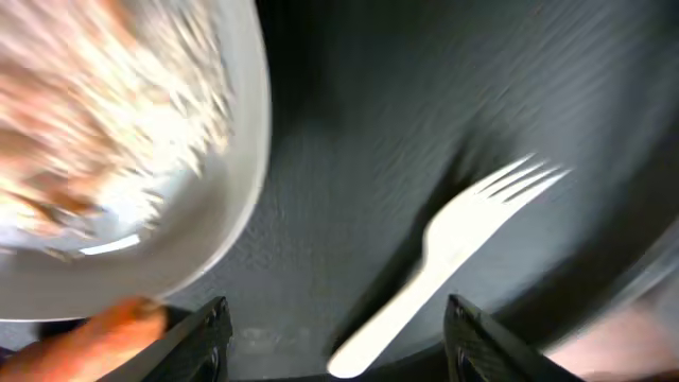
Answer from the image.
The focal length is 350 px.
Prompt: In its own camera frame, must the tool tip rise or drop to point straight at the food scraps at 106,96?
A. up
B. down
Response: A. up

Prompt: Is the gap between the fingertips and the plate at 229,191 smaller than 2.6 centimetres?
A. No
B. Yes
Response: A. No

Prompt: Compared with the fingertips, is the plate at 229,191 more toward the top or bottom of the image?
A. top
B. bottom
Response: A. top

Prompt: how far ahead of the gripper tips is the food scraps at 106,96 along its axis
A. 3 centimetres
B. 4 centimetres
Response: A. 3 centimetres

